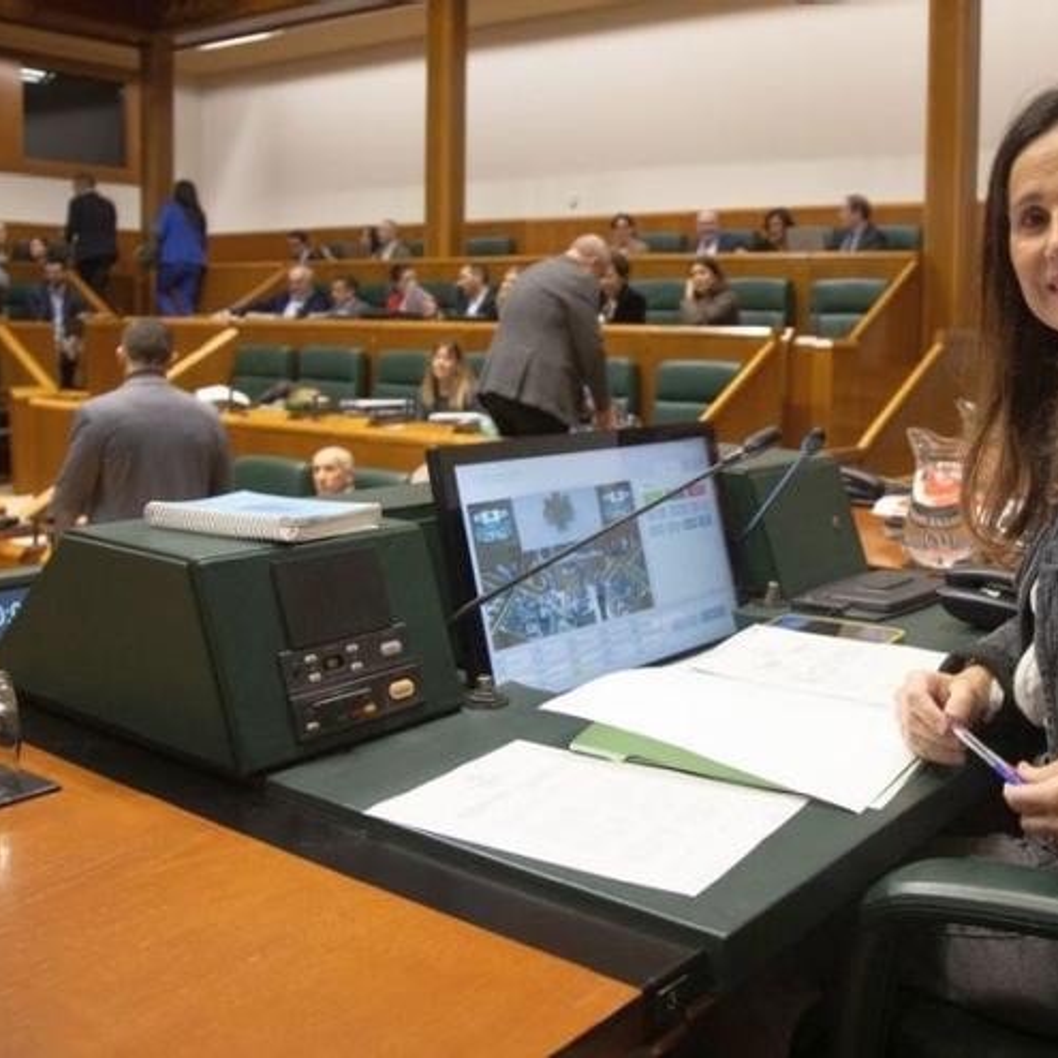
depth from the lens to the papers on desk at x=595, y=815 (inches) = 55.4
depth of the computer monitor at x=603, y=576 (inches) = 74.3
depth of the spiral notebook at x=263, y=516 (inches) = 59.7
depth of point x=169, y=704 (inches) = 58.6
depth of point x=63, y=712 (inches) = 63.3
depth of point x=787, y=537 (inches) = 86.6
